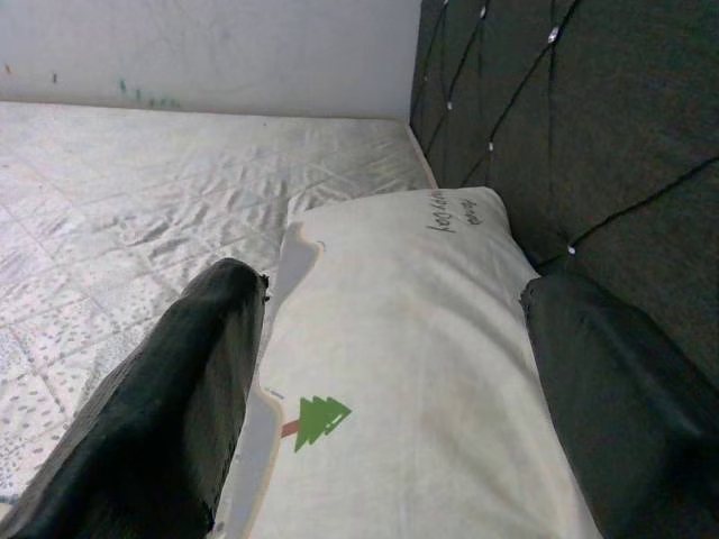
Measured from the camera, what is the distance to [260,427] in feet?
1.266

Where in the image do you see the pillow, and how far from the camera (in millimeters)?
[392, 337], 381 millimeters

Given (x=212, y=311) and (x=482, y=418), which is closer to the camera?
(x=212, y=311)

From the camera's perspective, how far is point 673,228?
347 millimetres

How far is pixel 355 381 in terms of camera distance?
1.170 feet

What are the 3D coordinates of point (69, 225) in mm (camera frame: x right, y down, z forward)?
(-520, -67, 802)

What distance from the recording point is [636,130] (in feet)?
1.276

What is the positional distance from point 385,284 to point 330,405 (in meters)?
0.133

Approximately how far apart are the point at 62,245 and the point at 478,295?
69.2 centimetres

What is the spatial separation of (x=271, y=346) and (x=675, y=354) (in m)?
0.414

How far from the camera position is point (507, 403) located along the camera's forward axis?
1.068 ft

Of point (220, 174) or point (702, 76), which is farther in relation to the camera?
point (220, 174)

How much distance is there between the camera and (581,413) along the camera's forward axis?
0.079 m

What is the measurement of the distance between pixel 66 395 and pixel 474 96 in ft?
2.424

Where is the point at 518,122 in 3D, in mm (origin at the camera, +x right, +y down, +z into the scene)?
(209, -190, 616)

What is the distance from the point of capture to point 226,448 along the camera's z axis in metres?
0.078

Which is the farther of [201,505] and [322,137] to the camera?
[322,137]

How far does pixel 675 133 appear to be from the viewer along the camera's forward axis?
34.7cm
